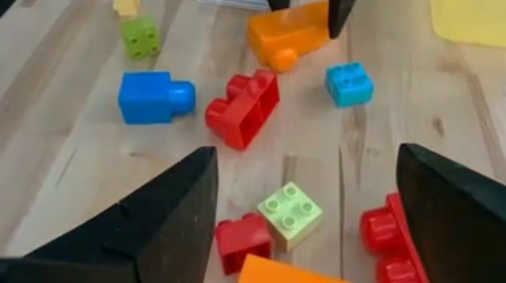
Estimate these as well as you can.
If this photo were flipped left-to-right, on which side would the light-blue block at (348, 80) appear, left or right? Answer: left
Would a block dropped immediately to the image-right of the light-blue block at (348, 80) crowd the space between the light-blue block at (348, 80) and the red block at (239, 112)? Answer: no
